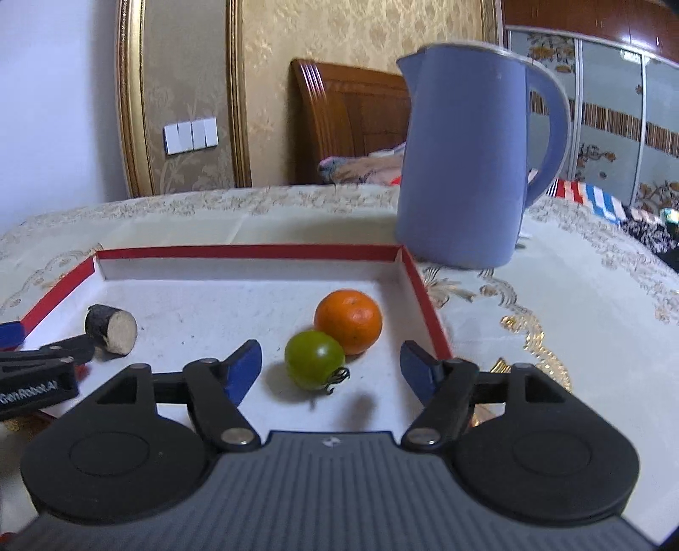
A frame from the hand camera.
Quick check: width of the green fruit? 34 mm
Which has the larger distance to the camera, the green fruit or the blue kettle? the blue kettle
